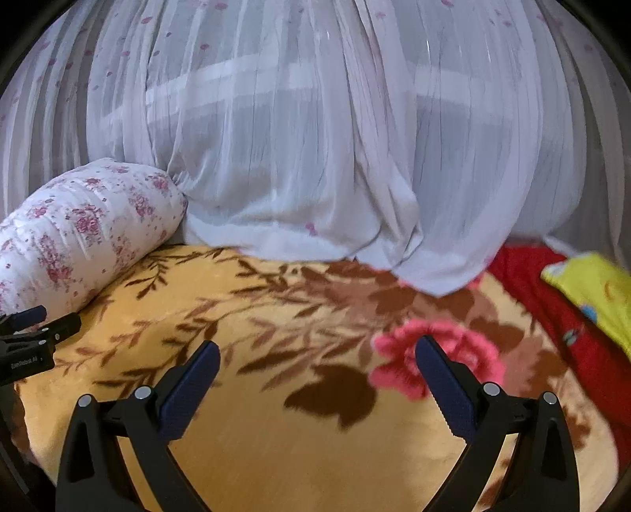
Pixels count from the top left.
What is the true 3D distance from the point at (247, 215) to the point at (176, 239) (inches)?
11.0 inches.

What distance separates the point at (335, 216) from the camera (inches)?
19.3 inches.

what is distance of the point at (215, 177) to the camera
Use inches.
21.6 inches.

